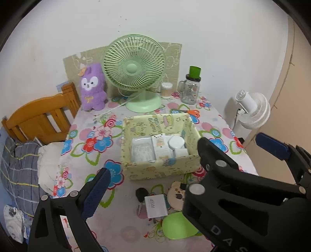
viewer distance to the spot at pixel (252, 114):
61cm
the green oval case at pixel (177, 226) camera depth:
22cm
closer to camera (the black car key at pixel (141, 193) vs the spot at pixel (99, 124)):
the black car key at pixel (141, 193)
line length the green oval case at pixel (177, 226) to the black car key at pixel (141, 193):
13cm
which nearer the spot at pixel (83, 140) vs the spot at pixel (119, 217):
the spot at pixel (119, 217)
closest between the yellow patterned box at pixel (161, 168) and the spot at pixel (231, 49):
the yellow patterned box at pixel (161, 168)
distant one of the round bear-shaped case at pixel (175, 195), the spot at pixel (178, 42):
the spot at pixel (178, 42)
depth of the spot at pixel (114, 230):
21cm
